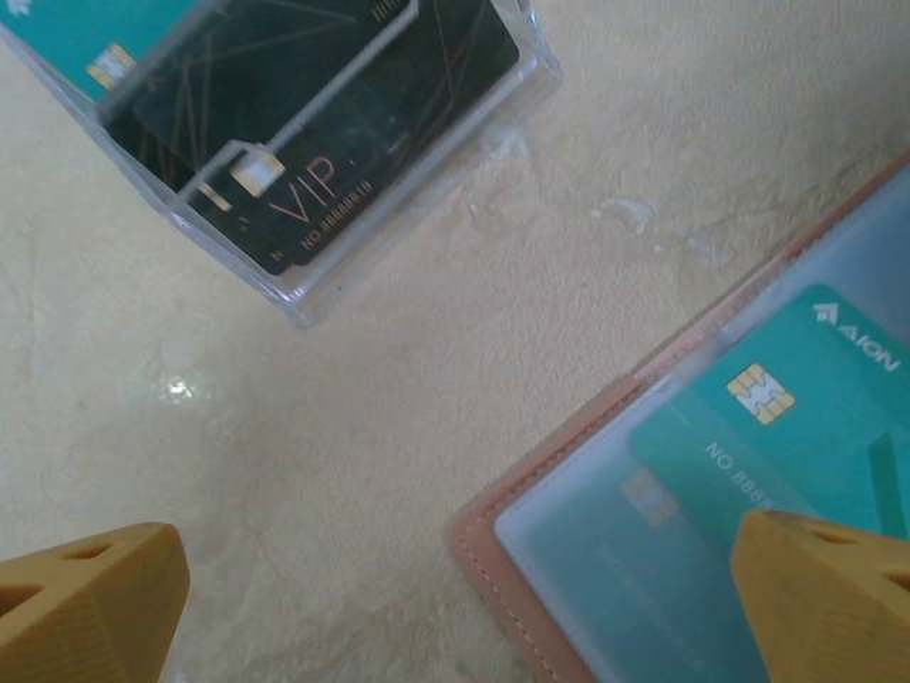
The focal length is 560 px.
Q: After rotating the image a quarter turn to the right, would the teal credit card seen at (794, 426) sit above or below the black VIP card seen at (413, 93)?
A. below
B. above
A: A
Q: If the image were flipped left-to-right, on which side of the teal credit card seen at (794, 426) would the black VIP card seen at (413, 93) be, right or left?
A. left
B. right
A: B
